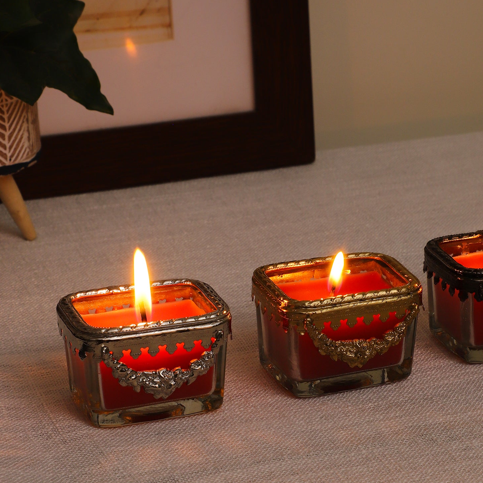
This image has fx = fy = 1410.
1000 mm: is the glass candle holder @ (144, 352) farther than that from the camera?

No

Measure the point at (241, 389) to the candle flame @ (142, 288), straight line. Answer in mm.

64 mm

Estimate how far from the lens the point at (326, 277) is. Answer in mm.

616 mm

